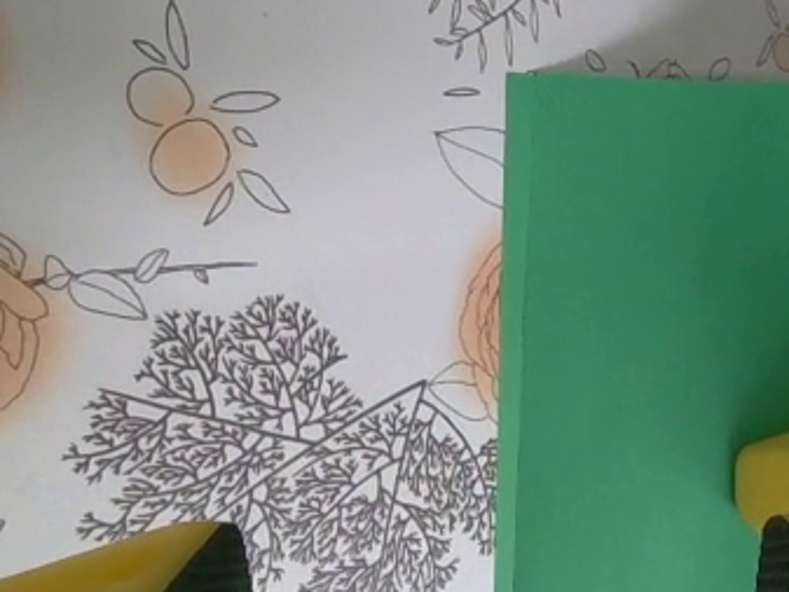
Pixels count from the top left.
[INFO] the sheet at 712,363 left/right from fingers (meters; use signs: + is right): +0.043
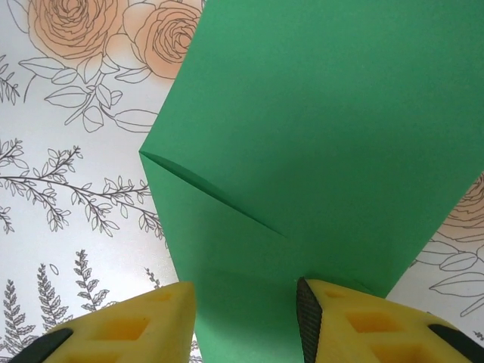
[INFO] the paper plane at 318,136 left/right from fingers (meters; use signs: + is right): +0.021
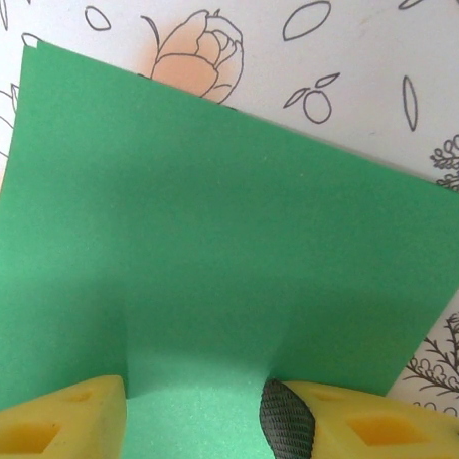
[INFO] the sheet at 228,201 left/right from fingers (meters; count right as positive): +0.004
